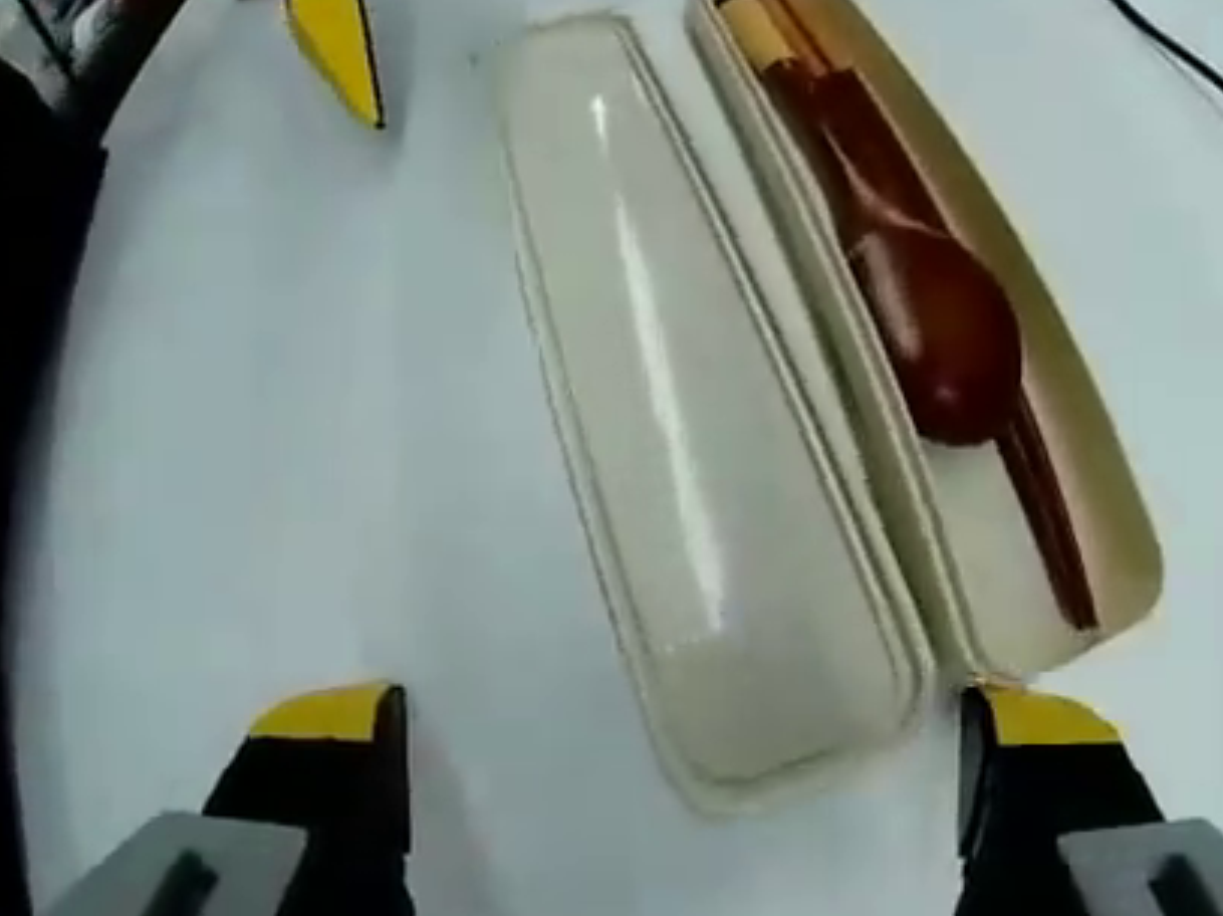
(1) What's the minimum gripper opening that fits around the lid near 772,658, in mm? Leave out the unit.
Solution: 54
(2) From this vantage point, how far off is the lid near 772,658, in mm? Leave out the unit.
Solution: 122
